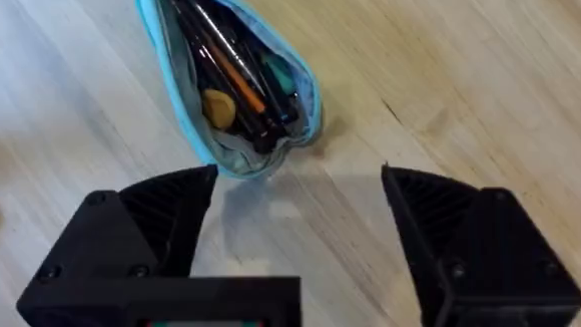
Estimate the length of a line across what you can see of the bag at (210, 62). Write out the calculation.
Actual span ≈ 9.0 cm
Edge pixels: (169, 90), (269, 25)
Apparent span = sqrt((269 - 169)^2 + (90 - 25)^2) = 119 px
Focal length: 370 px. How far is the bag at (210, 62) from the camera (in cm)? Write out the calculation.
Depth = focal length * actual span / apparent span = 370 * 9.0 / 119 = 28.0 cm
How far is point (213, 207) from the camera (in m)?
0.362
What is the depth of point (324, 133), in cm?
36.8
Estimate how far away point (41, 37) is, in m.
0.376
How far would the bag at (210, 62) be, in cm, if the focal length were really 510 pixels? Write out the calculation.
Depth = focal length * actual span / apparent span = 510 * 9.0 / 119 = 38.6 cm
